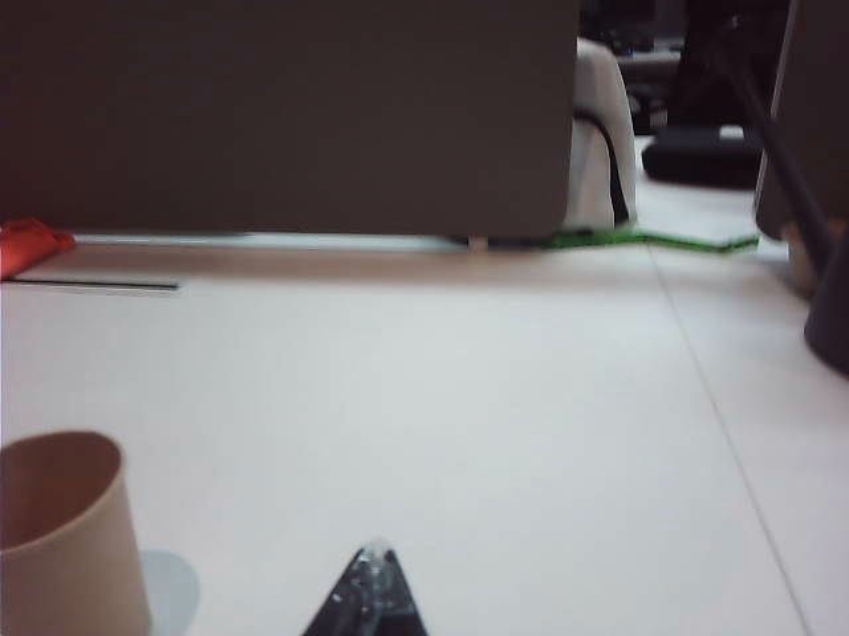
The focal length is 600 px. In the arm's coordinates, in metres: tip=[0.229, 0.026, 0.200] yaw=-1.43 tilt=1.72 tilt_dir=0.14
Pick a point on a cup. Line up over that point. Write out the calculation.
Cup: pixel (72, 582)
Spot straight below the gripper: below the picture
Error right in the picture ≈ -0.142 m
Error up in the picture ≈ 0.105 m
Picture right, in the arm's axes = (cos(yaw), sin(yaw)) = (cos(-1.43), sin(-1.43)) = (0.140, -0.990)
Picture up, in the arm's axes = (-sin(yaw), cos(yaw)) = (0.990, 0.140)
Move = error right × picture right + error up × picture up = -0.142 × (0.140, -0.990) + 0.105 × (0.990, 0.140) = (0.084, 0.155) m
Target = tip + move = (0.229, 0.026) + (0.084, 0.155) = (0.313, 0.181) m
Distance to move = √(0.084² + 0.155²) = 0.176 m
Lined up before the move (within 0.02 m)? 0.176 ≥ 0.02, so no
